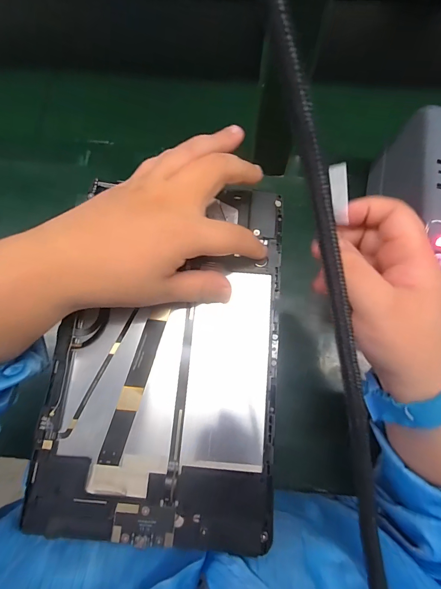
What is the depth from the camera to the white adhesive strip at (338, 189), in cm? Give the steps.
Opposite edges: (337, 163), (340, 225)
Physical size across the view ≈ 3.9 cm
Size in the image = √((340 - 337)² + (225 - 163)²) = 62 px
Focal length ≈ 320 px
Depth = focal length × physical size / size in the image = 320 × 3.9 / 62 = 20.1 cm
